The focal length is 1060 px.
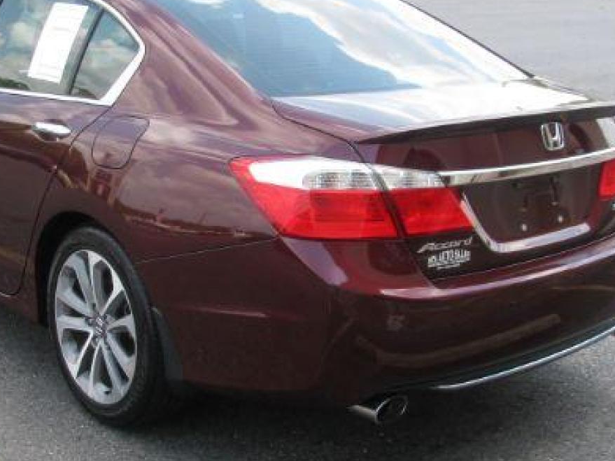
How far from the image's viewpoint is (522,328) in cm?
345

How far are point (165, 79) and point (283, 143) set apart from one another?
0.65 metres

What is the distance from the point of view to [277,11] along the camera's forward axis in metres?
4.21

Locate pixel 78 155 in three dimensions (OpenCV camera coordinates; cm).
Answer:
(-82, -27, 379)

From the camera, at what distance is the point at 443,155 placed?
3273 millimetres

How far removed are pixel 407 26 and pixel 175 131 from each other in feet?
4.78

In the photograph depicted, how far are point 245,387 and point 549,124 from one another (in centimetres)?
134

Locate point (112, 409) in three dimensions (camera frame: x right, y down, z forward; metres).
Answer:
(-0.70, 0.65, 3.79)

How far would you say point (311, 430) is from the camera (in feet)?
12.9

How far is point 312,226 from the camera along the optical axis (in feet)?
10.3

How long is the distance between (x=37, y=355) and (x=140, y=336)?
1.13 metres

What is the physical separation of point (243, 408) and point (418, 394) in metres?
0.92

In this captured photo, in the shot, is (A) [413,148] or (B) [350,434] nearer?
(A) [413,148]

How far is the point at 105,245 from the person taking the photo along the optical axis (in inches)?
145

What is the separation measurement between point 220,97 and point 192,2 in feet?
2.22

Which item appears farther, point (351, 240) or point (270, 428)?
point (270, 428)

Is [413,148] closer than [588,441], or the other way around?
[413,148]

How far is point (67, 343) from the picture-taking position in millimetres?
4036

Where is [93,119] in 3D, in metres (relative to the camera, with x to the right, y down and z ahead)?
(-0.78, -0.41, 3.83)

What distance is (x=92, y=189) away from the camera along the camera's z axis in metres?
3.70

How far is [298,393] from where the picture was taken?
327cm
